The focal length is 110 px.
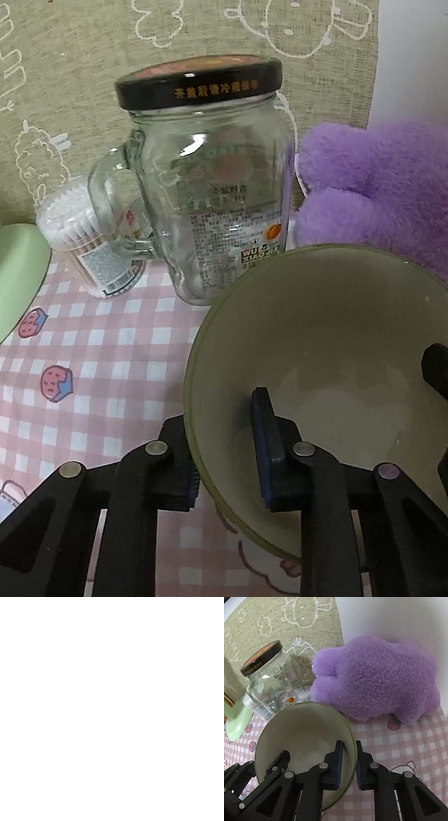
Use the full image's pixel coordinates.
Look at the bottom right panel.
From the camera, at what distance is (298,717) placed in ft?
0.479

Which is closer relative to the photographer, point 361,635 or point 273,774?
point 273,774

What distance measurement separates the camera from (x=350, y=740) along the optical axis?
102 mm

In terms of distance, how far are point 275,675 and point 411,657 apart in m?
0.183

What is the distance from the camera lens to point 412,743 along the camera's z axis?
13.9 cm

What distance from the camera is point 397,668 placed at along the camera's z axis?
11.5 cm

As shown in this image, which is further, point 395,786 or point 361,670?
point 361,670

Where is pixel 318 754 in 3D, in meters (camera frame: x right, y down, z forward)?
(-0.025, 0.065, 0.149)

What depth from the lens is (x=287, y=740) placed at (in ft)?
0.494

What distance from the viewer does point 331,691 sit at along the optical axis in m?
0.164

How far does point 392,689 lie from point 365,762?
9.5 centimetres

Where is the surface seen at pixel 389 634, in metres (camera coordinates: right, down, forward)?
(0.089, -0.133, 0.147)

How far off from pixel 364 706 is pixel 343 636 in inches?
5.13

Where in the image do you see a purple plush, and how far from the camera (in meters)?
[375, 682], 0.128 meters

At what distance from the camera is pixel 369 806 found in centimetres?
10.3

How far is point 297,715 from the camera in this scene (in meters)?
0.144

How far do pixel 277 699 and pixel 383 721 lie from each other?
0.172 meters

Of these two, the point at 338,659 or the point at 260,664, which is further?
the point at 338,659
